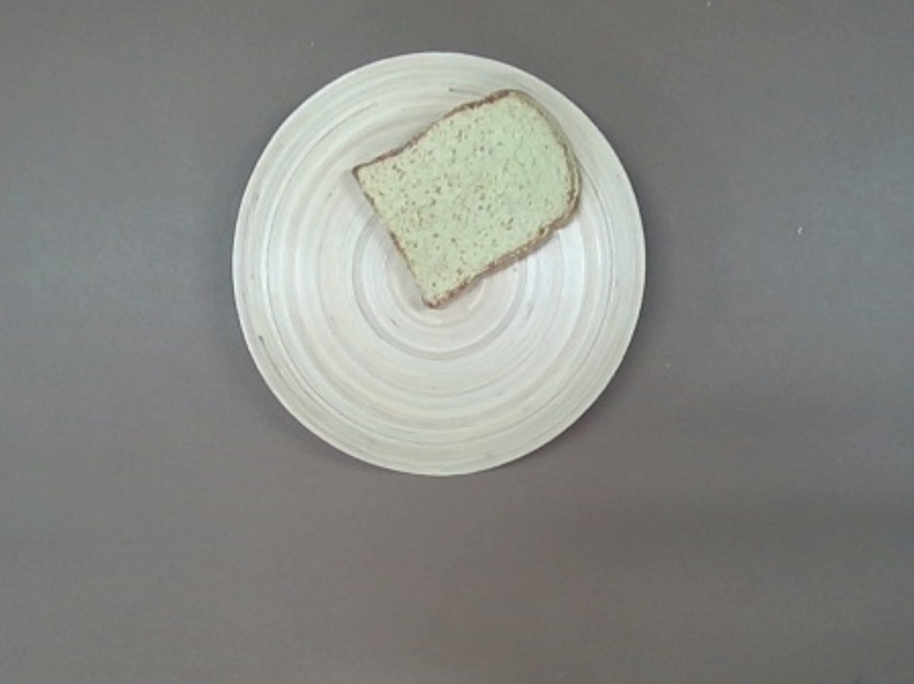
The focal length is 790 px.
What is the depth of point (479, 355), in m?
0.611
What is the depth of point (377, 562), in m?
0.654
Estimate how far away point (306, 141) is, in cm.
57.0
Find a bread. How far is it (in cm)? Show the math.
Pixel: (477, 188)
Edge pixels: (393, 239), (563, 139)
Apparent size = √((563 − 393)² + (239 − 139)²) = 197 px
Actual size ≈ 14.0 cm
Distance = focal length × actual size / apparent size = 790 × 14.0 / 197 = 56.1 cm
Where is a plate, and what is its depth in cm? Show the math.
Pixel: (454, 389)
Edge pixels: (439, 53), (439, 475)
Apparent size = 475 − 53 = 422 px
Actual size ≈ 30.4 cm
Distance = focal length × actual size / apparent size = 790 × 30.4 / 422 = 56.9 cm
